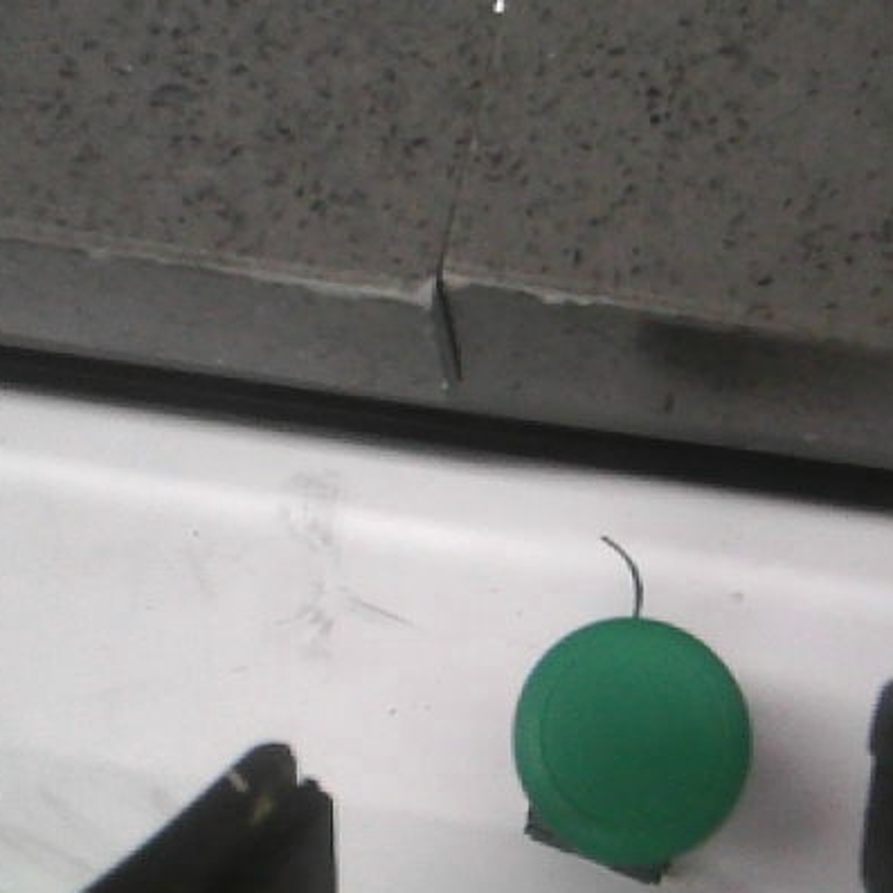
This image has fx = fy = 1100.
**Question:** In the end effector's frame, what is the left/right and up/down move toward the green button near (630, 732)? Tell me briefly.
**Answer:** You'd move 0.3 inches right and 1.1 inches down.

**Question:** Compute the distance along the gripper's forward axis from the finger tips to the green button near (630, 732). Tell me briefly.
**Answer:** 2.4 inches along the approach axis.

